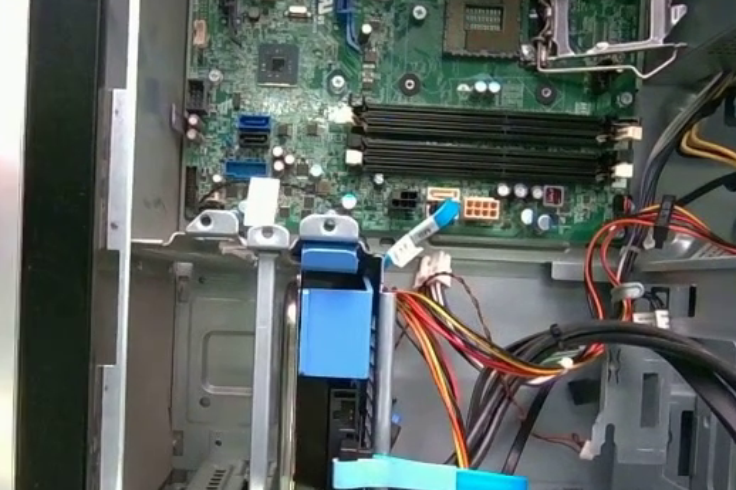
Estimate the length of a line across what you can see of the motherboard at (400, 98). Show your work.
Real size ≈ 24.5 cm
Opposite edges: (186, 98), (632, 98)
Apparent size = 632 − 186 = 446 px
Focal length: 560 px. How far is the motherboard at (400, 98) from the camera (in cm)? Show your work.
Depth = focal length × real size ÷ apparent size = 560 × 24.5 ÷ 446 = 30.8 cm
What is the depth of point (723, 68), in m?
0.295
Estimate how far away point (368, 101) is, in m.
0.308
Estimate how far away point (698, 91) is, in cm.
31.7
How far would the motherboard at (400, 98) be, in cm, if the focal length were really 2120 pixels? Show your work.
Depth = focal length × real size ÷ apparent size = 2120 × 24.5 ÷ 446 = 116.5 cm
